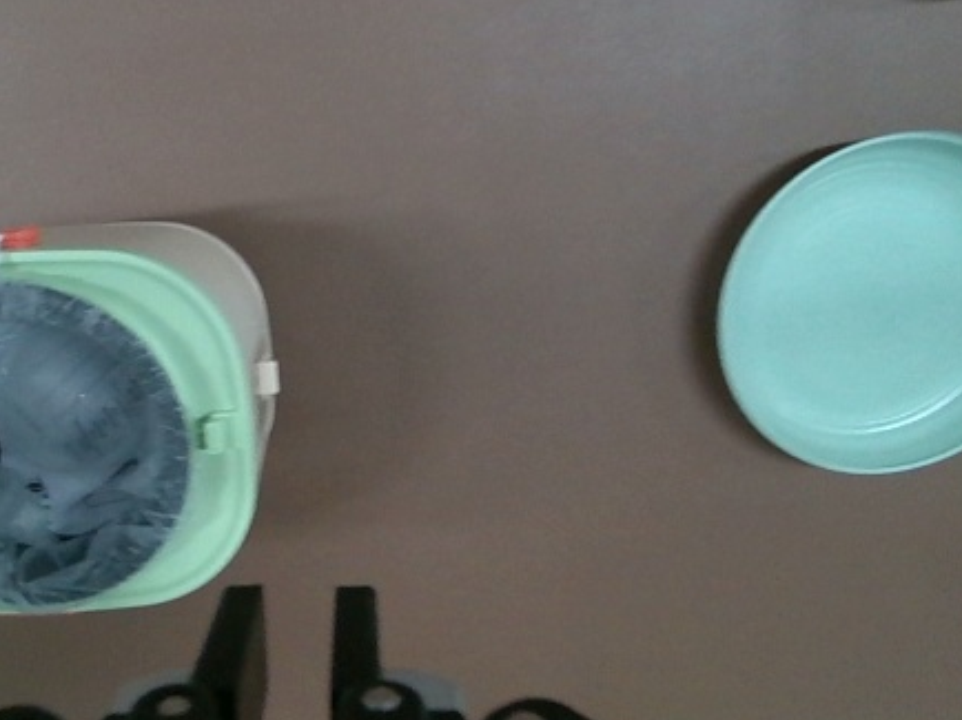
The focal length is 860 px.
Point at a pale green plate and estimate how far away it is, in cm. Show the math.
Location: (889, 297)
Opposite edges: (888, 138), (888, 470)
Apparent span = 470 - 138 = 332 px
Physical span ≈ 19.6 cm
Distance = focal length × physical span / apparent span = 860 × 19.6 / 332 = 50.8 cm
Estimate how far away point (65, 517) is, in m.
0.352
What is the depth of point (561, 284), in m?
0.510
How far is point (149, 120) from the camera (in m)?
0.493
